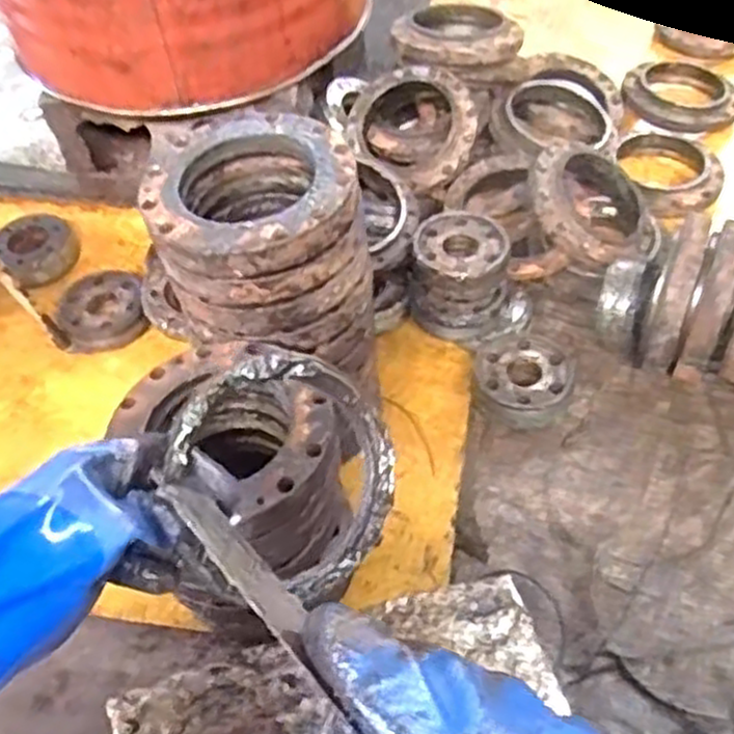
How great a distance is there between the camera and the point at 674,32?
1.50 m

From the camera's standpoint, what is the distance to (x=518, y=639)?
79.4 cm

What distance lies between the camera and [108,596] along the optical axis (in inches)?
34.39

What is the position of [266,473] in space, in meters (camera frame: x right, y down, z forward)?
(-0.083, 0.088, 0.653)

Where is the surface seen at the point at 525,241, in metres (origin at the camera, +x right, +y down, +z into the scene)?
(0.231, -0.183, 1.154)

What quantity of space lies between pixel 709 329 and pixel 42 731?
2.711 feet

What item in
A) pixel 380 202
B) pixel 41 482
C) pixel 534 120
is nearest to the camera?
pixel 41 482

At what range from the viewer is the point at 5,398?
3.430 feet

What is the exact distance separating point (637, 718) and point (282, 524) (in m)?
0.40

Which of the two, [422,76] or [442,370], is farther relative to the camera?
[422,76]

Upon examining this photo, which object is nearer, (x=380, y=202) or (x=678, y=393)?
(x=678, y=393)

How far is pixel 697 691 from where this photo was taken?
0.77m

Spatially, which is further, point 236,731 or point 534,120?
point 534,120

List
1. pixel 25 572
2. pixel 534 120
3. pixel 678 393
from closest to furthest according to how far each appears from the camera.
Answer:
pixel 25 572 < pixel 678 393 < pixel 534 120

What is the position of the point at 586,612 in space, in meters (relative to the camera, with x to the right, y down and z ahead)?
(0.226, 0.253, 0.823)

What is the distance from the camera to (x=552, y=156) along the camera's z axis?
3.548 feet

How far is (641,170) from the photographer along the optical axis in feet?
4.21

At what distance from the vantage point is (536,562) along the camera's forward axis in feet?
2.85

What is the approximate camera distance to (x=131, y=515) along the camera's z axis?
42.2 cm

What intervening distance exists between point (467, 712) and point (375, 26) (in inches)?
57.85

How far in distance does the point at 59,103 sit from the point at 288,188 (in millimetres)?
522

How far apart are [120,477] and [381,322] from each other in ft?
2.20

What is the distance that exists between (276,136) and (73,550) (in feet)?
1.61
